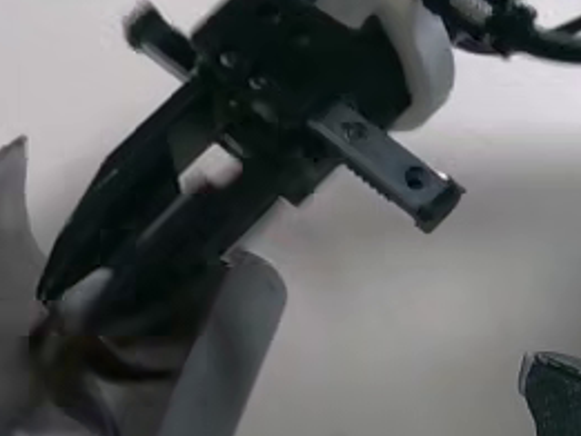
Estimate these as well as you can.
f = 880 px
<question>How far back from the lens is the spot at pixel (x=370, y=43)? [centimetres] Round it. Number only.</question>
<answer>24</answer>
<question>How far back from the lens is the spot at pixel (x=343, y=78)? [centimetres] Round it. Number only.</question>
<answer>24</answer>
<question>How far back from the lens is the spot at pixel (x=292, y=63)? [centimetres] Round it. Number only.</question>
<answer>24</answer>
